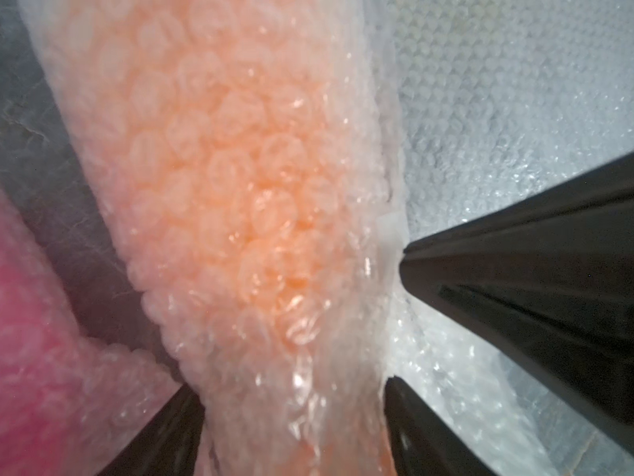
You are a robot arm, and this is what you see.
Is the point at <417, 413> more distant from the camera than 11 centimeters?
No
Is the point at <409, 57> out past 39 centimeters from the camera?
No
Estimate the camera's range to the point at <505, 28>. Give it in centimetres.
18.8
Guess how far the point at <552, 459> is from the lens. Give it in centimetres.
17.4
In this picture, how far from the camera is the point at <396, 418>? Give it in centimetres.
8.7
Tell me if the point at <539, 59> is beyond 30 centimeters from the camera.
No
